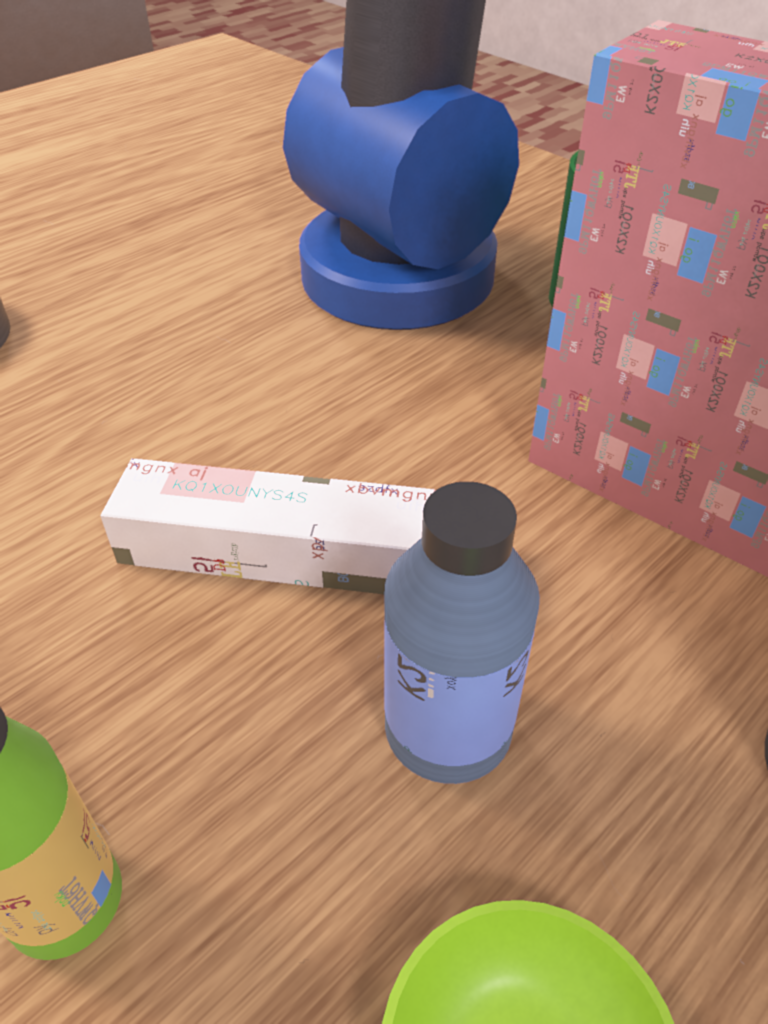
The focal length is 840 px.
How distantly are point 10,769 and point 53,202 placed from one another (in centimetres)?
60.6

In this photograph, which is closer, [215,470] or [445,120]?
[215,470]

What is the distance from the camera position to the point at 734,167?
31.5cm

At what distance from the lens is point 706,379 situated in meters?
0.37

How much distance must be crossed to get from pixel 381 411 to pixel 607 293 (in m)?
0.17

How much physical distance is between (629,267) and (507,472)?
13.9cm

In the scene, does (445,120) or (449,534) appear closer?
(449,534)

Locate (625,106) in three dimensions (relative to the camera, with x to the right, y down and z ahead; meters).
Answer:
(0.095, -0.159, 0.328)

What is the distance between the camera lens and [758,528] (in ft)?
1.31

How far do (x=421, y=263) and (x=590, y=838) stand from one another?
1.189ft

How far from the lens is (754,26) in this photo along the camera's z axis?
9.521ft

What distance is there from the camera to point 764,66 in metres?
0.31

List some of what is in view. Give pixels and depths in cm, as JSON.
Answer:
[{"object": "bottle", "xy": [458, 636], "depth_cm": 27.3}]

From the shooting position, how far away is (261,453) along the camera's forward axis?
1.577ft

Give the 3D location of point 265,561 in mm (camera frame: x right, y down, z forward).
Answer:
(-57, 24, 402)

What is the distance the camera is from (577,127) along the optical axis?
3.17 m

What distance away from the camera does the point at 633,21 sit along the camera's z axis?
3.21 meters

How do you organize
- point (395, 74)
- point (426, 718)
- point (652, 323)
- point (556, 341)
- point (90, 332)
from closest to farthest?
point (426, 718) < point (652, 323) < point (556, 341) < point (395, 74) < point (90, 332)
